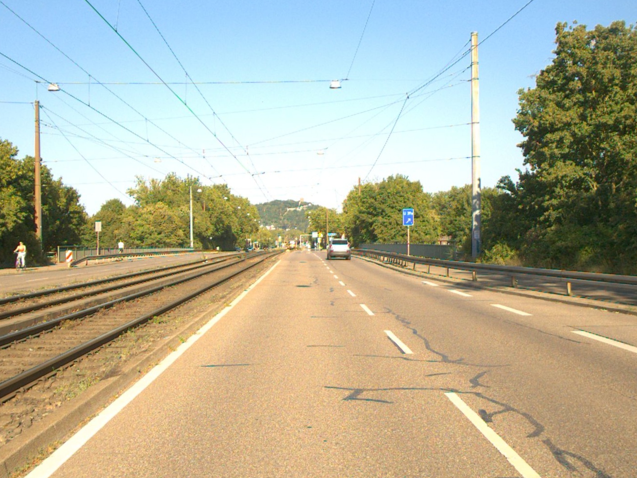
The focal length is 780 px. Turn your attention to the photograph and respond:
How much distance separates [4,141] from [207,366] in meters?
56.4

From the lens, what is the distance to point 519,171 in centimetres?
4329

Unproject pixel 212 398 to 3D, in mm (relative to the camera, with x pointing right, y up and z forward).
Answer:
(-1049, -1513, 7801)

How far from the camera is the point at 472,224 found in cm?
4487

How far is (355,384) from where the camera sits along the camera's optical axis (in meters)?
8.60

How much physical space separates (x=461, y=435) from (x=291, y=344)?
5875 mm

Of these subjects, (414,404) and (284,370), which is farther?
(284,370)

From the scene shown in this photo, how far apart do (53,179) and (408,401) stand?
72.3 meters

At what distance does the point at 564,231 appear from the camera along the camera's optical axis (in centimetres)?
3158

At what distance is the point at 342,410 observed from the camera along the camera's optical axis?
23.7 feet

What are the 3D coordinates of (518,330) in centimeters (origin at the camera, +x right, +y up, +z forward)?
(359, -156, 1406)

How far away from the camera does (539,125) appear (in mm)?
34015

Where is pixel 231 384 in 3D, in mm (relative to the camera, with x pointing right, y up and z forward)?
(-953, -1522, 8635)

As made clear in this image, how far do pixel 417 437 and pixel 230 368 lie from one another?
3804mm

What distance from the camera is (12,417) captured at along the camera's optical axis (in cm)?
689

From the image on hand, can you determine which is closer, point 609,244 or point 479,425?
point 479,425

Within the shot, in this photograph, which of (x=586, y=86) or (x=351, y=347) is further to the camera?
(x=586, y=86)

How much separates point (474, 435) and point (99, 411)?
3306 millimetres

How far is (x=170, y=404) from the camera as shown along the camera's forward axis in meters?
7.38

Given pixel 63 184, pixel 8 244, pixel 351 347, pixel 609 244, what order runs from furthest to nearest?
pixel 63 184
pixel 8 244
pixel 609 244
pixel 351 347

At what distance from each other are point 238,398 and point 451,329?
7.22 m

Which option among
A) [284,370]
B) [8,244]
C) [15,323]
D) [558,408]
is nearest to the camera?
[558,408]

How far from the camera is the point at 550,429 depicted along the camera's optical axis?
21.4 ft
